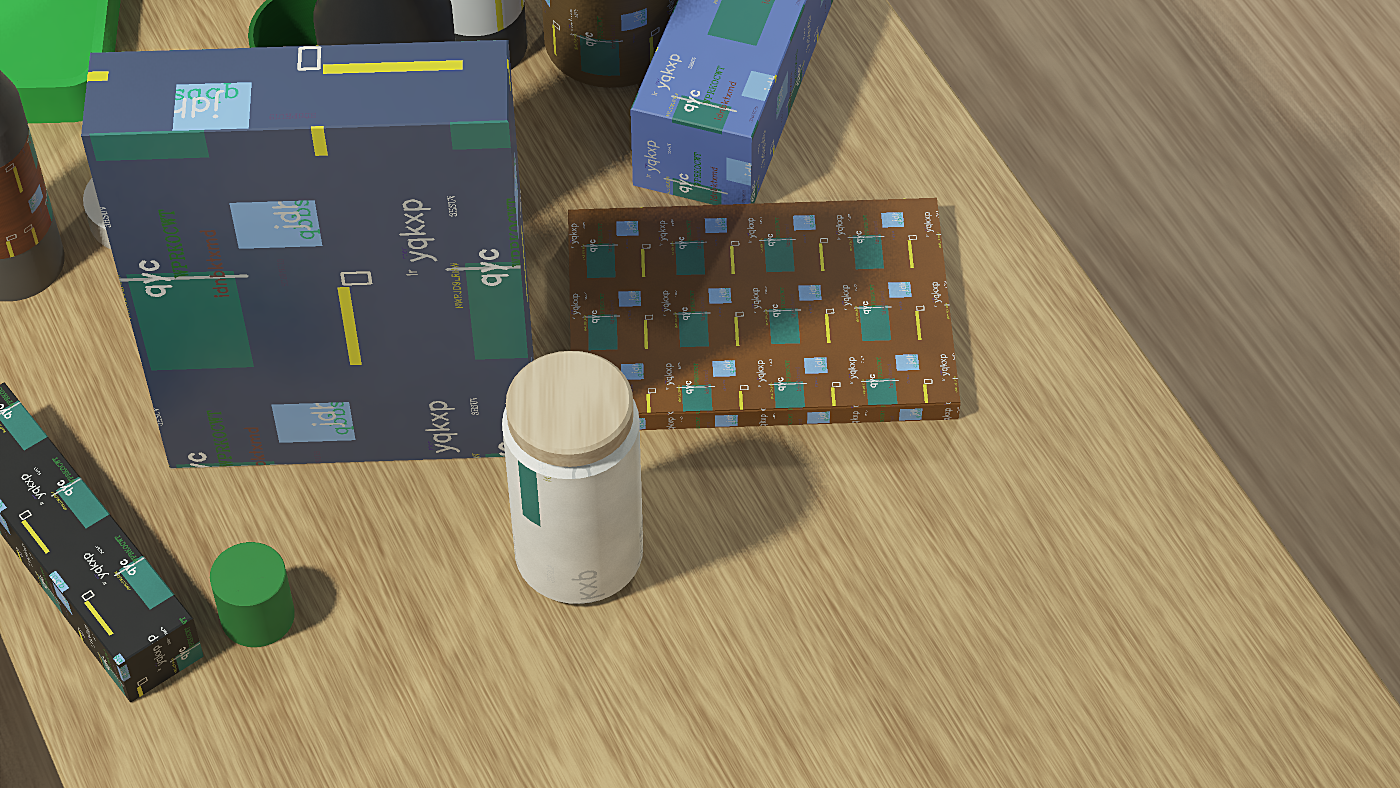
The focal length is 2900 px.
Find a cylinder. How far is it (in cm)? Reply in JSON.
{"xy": [252, 594], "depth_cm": 153.7}
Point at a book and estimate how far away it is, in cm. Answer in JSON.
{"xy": [768, 311], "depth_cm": 168.1}
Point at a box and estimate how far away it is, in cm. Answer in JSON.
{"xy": [316, 246], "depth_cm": 147.9}
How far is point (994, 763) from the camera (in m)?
1.527
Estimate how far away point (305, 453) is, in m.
1.629
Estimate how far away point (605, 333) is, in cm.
167.2
